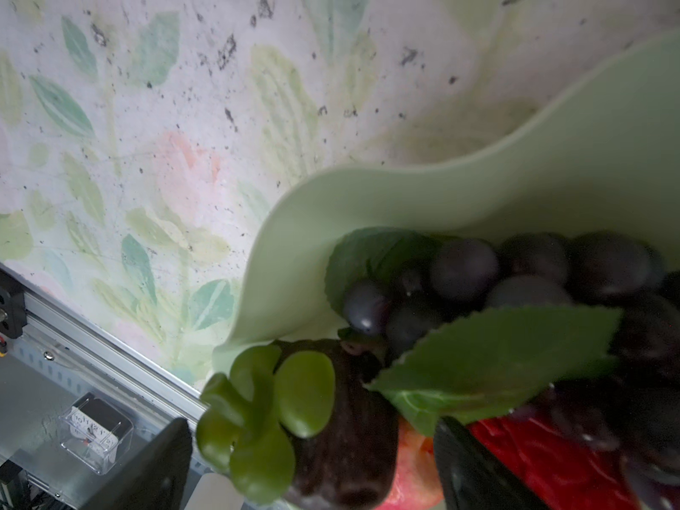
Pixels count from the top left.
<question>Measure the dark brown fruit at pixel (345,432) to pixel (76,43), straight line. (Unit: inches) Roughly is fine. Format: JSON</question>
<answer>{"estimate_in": 7}</answer>
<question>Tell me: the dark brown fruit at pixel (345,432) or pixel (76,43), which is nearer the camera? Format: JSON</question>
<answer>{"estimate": "dark brown fruit at pixel (345,432)"}</answer>
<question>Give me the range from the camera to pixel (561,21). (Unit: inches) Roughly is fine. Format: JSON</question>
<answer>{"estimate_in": 4}</answer>
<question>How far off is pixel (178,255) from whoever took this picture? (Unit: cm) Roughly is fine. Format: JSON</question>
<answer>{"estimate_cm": 16}</answer>
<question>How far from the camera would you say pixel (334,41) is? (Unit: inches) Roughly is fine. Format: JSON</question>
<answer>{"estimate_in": 4}</answer>
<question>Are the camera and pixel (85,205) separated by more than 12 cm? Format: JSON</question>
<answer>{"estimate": true}</answer>
